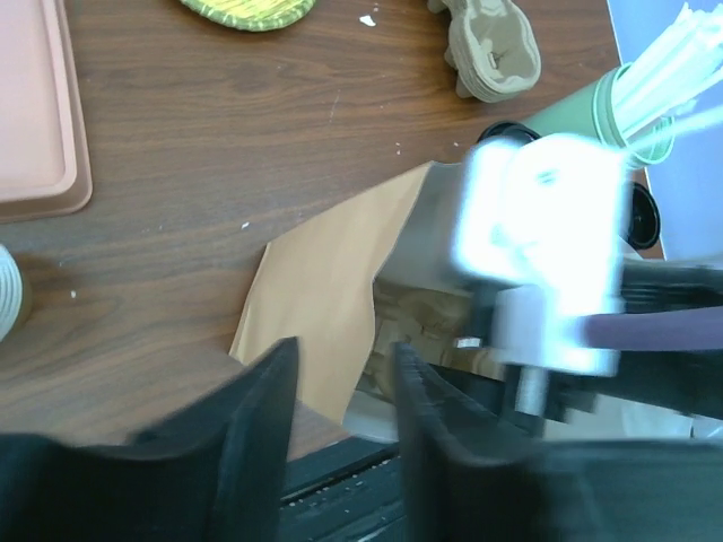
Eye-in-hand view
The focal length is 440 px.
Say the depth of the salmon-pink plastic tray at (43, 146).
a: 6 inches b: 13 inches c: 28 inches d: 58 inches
b
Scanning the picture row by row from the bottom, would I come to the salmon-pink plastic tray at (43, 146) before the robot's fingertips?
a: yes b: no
b
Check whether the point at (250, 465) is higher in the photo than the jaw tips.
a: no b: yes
a
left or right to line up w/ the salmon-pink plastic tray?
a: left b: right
a
